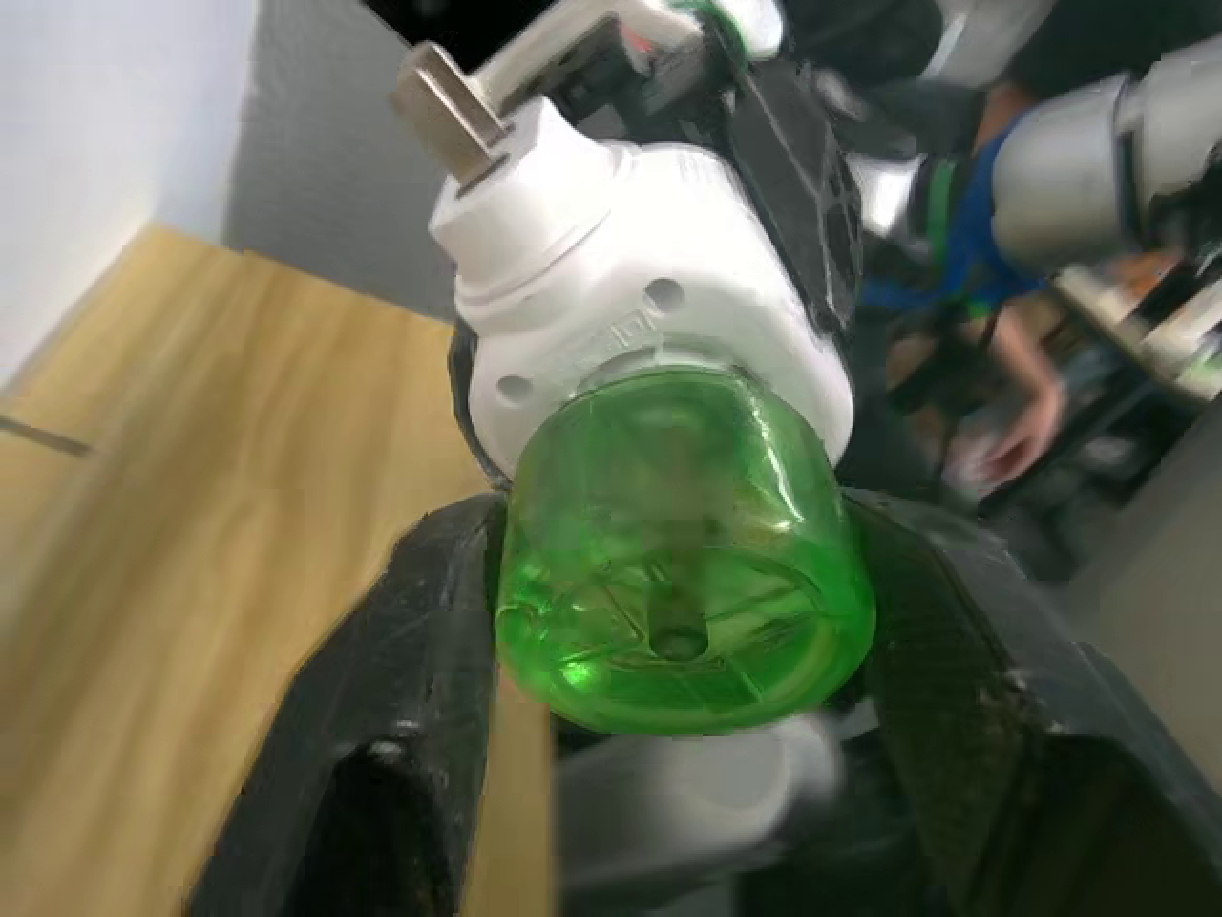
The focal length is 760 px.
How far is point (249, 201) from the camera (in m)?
0.72
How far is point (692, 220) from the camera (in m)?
0.10
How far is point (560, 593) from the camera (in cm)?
8.3
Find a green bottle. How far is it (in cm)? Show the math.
Pixel: (678, 554)
Endpoints: (505, 547), (858, 547)
Apparent span = 858 - 505 = 353 px
Physical span ~ 4.0 cm
Distance from the camera = focal length * physical span / apparent span = 760 * 4.0 / 353 = 8.6 cm
